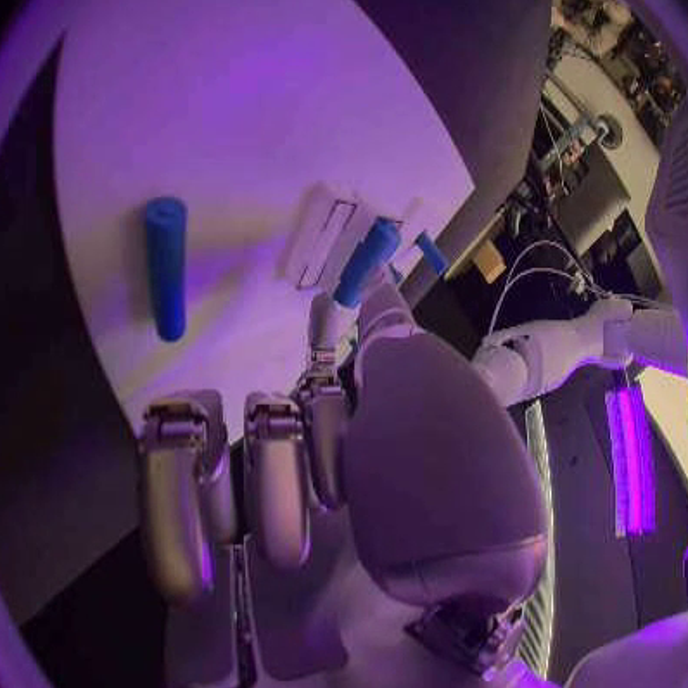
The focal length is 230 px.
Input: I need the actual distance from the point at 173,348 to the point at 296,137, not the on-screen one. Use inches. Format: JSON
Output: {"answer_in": 4.2}
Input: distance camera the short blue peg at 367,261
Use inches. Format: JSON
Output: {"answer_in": 6.0}
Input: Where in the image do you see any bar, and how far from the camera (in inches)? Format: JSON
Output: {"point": [165, 265], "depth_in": 2.6}
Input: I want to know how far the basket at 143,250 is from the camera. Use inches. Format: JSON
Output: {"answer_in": null}
